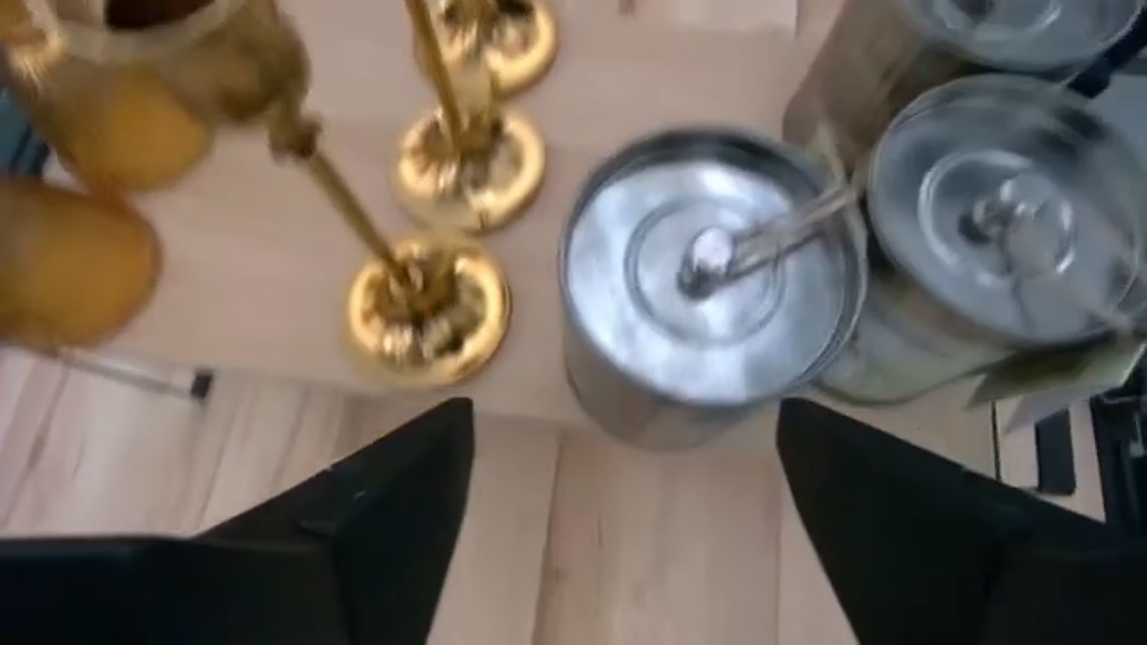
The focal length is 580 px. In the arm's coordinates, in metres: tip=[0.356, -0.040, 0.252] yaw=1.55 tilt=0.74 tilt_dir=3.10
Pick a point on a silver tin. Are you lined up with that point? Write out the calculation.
Silver tin: at (678, 359)
Spot straight below the gripper: (592, 522)
Gap right in the picture ~ 0.015 m
Gap up in the picture ~ 0.022 m
Picture right, in the arm's axes = (cos(yaw), sin(yaw)) = (cos(1.55), sin(1.55)) = (0.021, 1.000)
Picture up, in the arm's axes = (-sin(yaw), cos(yaw)) = (-1.000, 0.021)
Move = gap right * picture right + gap up * picture up = 0.015 * (0.021, 1.000) + 0.022 * (-1.000, 0.021) = (-0.022, 0.015) m
Goal = tip + move = (0.356, -0.040) + (-0.022, 0.015) = (0.334, -0.025) m
Length of the move = sqrt((-0.022)**2 + 0.015**2) = 0.027 m
Lined up (within 0.02 m)? 0.027 >= 0.02, so no
